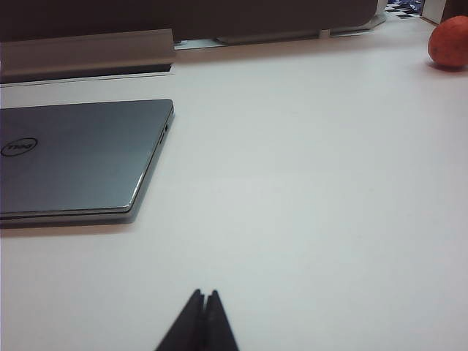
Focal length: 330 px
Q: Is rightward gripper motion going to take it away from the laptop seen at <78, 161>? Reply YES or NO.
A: YES.
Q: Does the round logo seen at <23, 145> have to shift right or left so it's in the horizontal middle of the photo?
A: Right.
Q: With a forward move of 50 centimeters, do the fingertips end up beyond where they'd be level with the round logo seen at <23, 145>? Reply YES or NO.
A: YES.
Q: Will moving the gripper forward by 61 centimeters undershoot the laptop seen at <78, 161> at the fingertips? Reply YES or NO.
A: NO.
